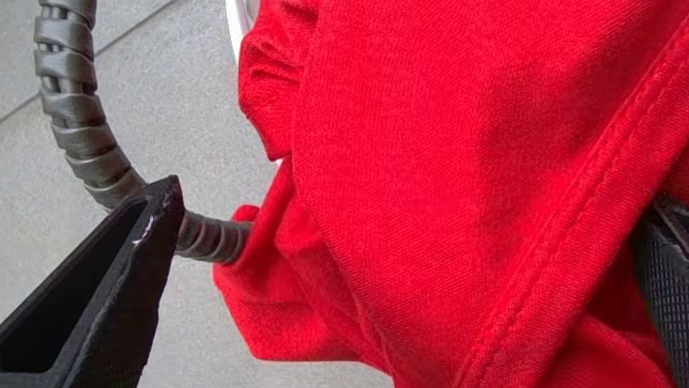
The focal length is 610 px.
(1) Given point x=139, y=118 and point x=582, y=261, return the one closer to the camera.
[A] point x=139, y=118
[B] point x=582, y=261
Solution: B
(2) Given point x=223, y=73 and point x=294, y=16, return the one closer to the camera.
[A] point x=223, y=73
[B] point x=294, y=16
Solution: B
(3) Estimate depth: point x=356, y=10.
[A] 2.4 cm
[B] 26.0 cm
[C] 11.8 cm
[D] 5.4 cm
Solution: C
